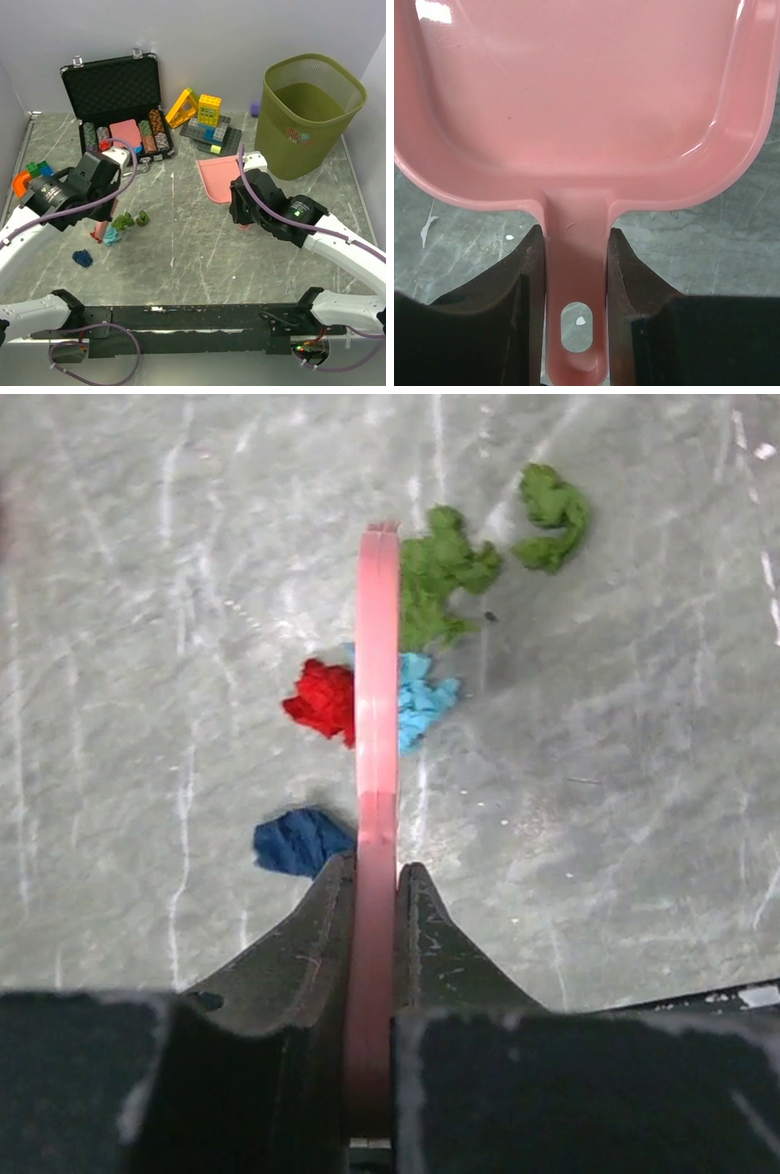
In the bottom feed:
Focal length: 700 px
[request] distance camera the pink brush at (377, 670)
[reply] roughly 6.2 inches
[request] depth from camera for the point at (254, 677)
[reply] roughly 14.7 inches
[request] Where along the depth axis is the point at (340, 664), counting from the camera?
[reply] roughly 14.4 inches
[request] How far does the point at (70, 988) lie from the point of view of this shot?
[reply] roughly 17.5 inches
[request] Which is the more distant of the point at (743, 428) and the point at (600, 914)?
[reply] the point at (600, 914)
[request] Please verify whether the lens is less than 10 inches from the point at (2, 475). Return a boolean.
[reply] false
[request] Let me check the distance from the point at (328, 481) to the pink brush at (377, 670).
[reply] roughly 8.9 inches
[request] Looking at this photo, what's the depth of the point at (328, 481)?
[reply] roughly 13.6 inches
